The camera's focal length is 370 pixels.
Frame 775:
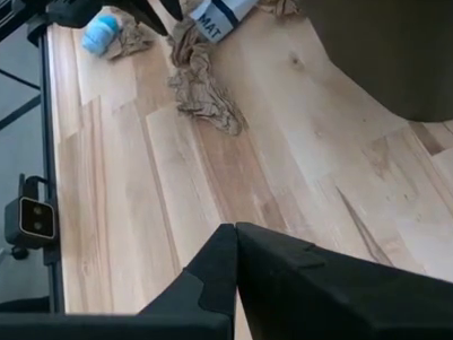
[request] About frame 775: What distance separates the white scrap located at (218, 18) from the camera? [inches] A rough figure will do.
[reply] 15 inches
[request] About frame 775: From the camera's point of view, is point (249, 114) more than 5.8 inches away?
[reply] yes
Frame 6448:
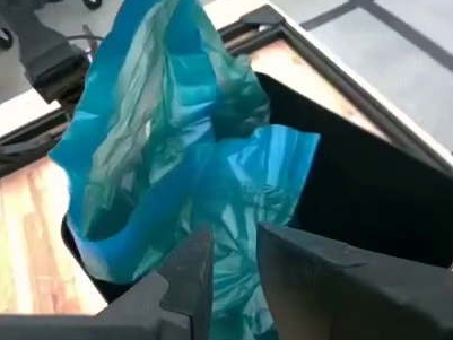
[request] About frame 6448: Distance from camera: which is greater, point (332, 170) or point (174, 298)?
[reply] point (332, 170)
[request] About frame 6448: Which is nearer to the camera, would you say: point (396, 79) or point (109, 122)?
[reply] point (109, 122)
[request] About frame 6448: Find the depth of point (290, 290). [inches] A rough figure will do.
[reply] 3 inches
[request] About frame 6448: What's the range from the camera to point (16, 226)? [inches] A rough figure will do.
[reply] 21 inches
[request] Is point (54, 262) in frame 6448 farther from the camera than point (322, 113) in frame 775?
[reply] yes
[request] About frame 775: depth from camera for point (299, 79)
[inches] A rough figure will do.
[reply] 14 inches
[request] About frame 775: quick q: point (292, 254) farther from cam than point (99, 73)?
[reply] no
